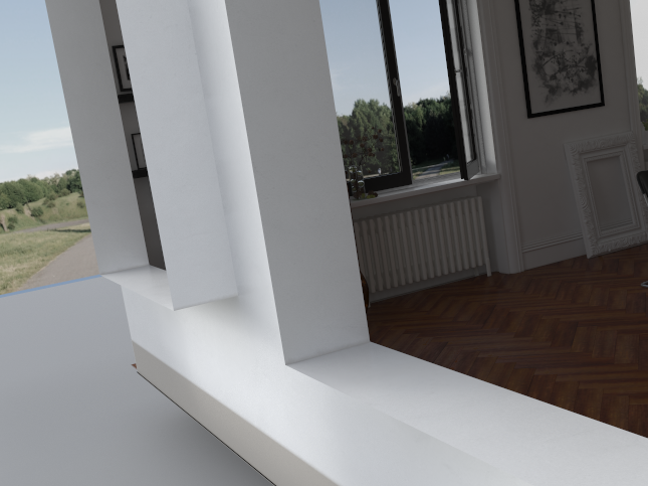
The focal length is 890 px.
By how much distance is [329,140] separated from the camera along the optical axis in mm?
2765

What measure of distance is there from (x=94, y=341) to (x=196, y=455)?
430 centimetres

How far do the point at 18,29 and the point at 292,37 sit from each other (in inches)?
289

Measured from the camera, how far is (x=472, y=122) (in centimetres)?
787

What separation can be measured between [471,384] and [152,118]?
2.10 meters

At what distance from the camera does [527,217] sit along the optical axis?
7.94m

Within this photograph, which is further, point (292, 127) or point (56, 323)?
point (56, 323)

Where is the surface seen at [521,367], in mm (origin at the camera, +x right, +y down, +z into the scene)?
(1167, 735, 5179)

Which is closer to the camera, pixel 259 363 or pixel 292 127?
pixel 292 127

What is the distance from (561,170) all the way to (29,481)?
513 centimetres

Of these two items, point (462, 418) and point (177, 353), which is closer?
point (462, 418)

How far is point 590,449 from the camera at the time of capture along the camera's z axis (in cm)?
176

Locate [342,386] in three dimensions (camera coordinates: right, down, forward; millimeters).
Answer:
(50, 394, 2437)

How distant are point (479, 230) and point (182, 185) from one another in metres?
4.52

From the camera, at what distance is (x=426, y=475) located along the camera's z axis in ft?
8.83

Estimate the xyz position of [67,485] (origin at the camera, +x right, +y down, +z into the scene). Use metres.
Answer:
(-1.59, 1.51, 5.61)

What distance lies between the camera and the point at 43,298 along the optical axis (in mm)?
13305

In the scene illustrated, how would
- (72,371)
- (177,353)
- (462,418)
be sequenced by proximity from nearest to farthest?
(462,418) < (177,353) < (72,371)

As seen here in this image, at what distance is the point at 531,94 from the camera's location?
784 cm

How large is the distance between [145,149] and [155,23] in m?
0.53

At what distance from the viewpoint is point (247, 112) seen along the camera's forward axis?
2.65 m

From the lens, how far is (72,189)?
9551mm

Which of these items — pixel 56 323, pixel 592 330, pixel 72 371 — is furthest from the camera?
pixel 56 323
